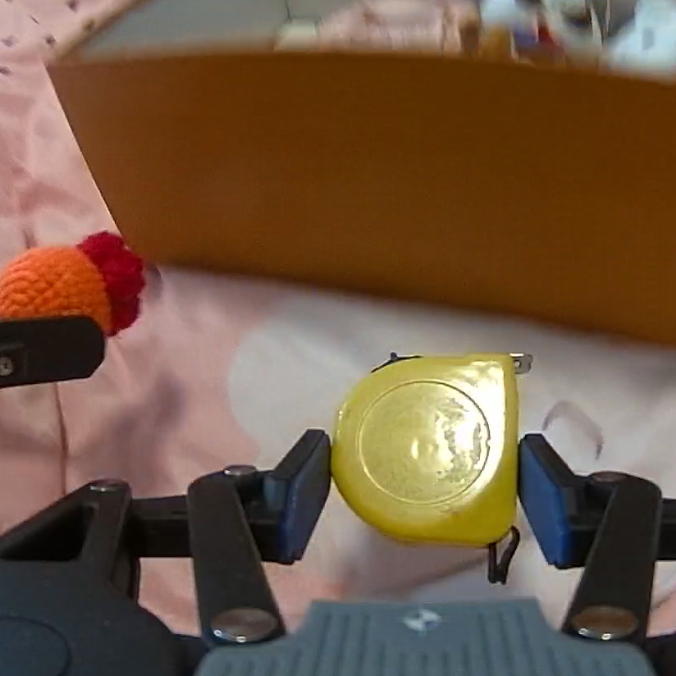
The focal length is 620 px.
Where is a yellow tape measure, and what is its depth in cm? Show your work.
Position in the image: (424, 446)
Edge pixels: (420, 544), (430, 356)
Apparent size = sqrt((430 - 420)^2 + (544 - 356)^2) = 188 px
Physical size: about 4.4 cm
Depth = focal length * physical size / apparent size = 620 * 4.4 / 188 = 14.5 cm
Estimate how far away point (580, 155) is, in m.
0.178
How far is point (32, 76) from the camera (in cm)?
38.4
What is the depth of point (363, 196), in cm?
21.4
